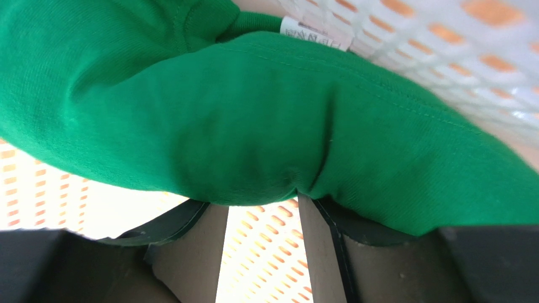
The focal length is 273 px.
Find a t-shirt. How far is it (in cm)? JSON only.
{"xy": [253, 108], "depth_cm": 9.7}
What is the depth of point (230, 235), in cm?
20.3
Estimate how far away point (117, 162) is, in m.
0.106
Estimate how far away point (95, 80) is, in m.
0.103
